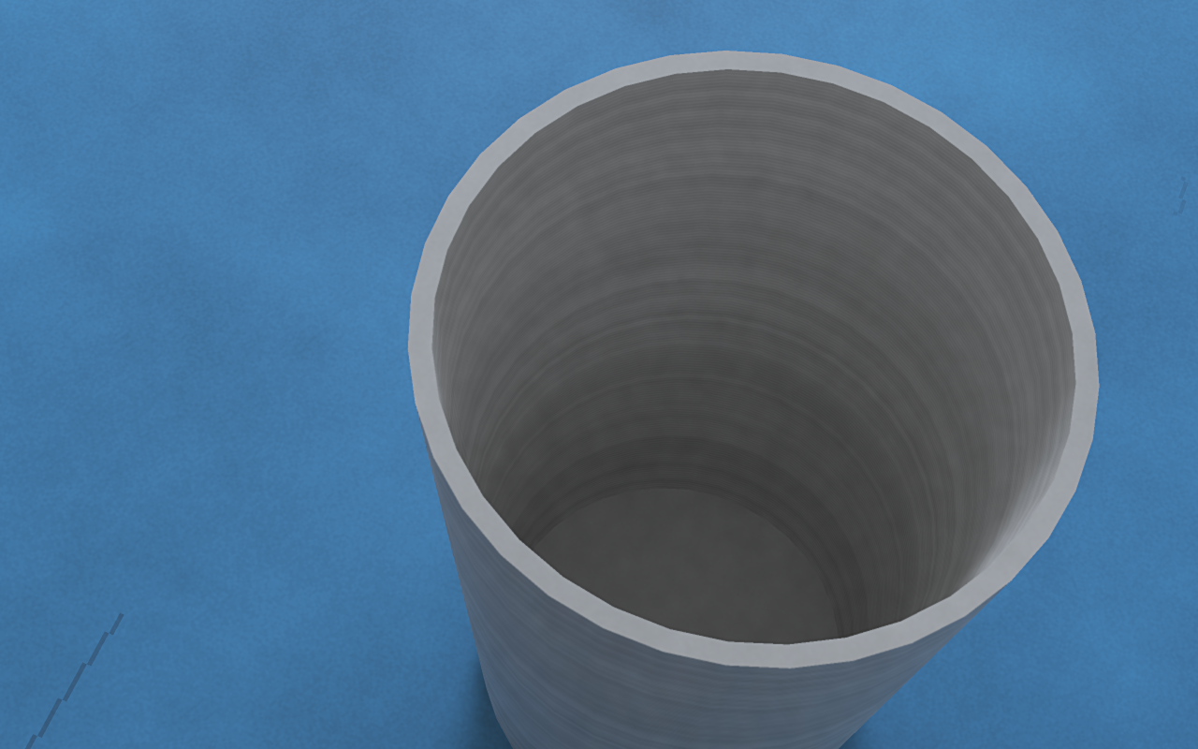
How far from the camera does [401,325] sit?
0.45 metres

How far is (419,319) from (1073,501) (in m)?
0.16

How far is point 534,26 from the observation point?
47.6 cm

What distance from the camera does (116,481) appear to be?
1.403 ft

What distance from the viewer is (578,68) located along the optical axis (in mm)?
472

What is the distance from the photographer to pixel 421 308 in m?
0.32

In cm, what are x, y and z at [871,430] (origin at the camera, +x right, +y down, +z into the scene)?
(4.2, 0.9, 39.1)

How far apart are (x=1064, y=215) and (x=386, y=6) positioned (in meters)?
0.13

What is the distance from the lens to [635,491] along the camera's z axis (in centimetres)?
43.0

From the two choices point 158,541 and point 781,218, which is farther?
point 158,541

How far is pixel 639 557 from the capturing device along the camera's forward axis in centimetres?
42.4

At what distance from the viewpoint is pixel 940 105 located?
47.5 centimetres

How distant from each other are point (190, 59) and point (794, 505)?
14.1 cm

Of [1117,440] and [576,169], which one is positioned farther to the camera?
[1117,440]

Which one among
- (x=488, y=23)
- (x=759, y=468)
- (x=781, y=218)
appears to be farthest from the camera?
(x=488, y=23)

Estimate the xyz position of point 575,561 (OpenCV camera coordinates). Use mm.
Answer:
(-4, 31, 423)

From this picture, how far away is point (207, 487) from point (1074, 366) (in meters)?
0.16
